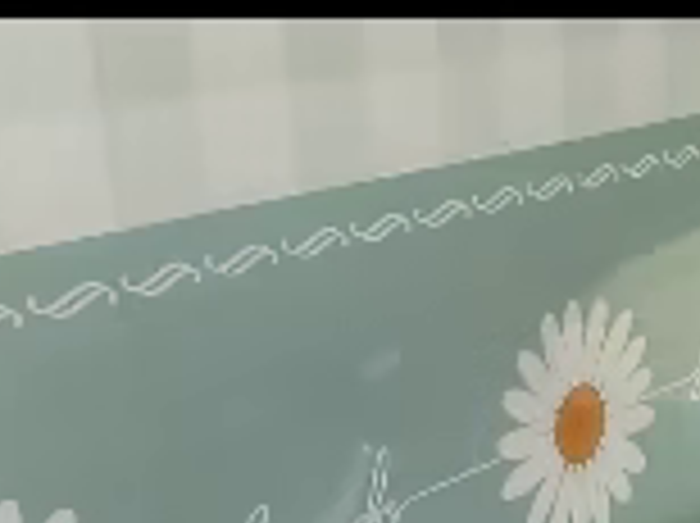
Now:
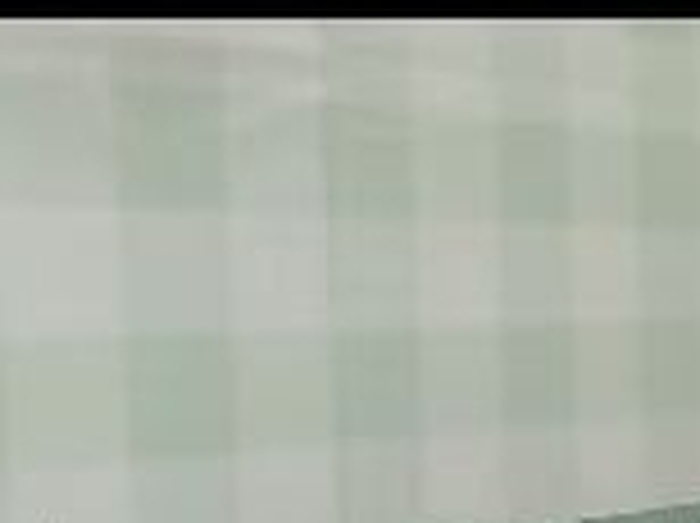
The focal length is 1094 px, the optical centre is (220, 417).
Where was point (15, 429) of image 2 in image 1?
out of view
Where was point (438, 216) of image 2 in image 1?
out of view
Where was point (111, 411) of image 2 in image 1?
out of view
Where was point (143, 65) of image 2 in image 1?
out of view
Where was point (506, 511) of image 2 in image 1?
[292, 175]
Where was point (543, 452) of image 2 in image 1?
[327, 109]
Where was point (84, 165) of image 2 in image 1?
out of view
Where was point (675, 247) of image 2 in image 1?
out of view
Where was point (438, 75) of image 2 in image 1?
out of view
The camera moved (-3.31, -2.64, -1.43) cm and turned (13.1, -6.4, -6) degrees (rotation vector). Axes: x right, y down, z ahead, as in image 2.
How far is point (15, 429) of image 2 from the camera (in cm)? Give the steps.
In image 1: out of view, so can't triangulate
Depth by eye ≈ 31.7 cm
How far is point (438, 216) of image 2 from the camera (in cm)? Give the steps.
In image 1: out of view, so can't triangulate
Depth by eye ≈ 39.3 cm
